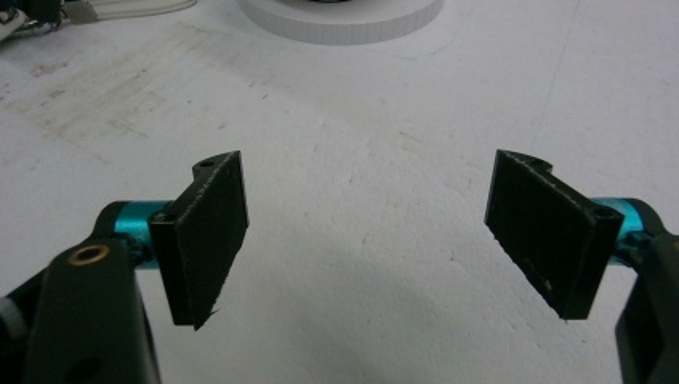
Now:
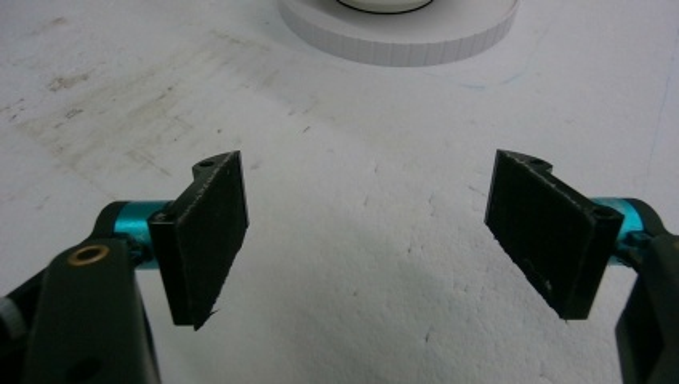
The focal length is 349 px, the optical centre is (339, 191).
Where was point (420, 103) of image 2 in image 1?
[361, 72]
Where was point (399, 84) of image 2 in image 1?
[344, 58]
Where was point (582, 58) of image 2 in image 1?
[498, 33]
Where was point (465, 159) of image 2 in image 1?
[397, 112]
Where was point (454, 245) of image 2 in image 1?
[386, 174]
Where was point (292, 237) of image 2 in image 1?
[253, 176]
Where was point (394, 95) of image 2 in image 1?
[340, 67]
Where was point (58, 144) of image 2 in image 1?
[45, 119]
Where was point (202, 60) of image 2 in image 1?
[171, 46]
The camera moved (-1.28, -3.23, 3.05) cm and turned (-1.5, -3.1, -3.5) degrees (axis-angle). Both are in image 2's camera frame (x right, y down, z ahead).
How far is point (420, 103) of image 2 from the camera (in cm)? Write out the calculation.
In image 1: (361, 72)
Lens distortion: small
Corrected for the turn = (361, 72) rotated by (1.5, 3.1, 3.5) degrees = (388, 63)
Parallax in y = 63 − 103 = -40 px
Pixels from centre = 63 − 191 = -128 px
Depth = (focal length × move down − pixels from centre × move ahead) / parallax = (349 × (-3.23) − (-128) × 3.05) / (-40) = (-1127.27 − (-390.4)) / (-40) = -736.87 / (-40) = 18.4 cm
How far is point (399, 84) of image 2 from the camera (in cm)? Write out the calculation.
In image 1: (344, 58)
Lens distortion: small
Corrected for the turn = (344, 58) rotated by (1.5, 3.1, 3.5) degrees = (372, 48)
Parallax in y = 48 − 84 = -36 px
Pixels from centre = 48 − 191 = -143 px
Depth = (focal length × move down − pixels from centre × move ahead) / parallax = (349 × (-3.23) − (-143) × 3.05) / (-36) = (-1127.27 − (-436.15)) / (-36) = -691.12 / (-36) = 19.2 cm
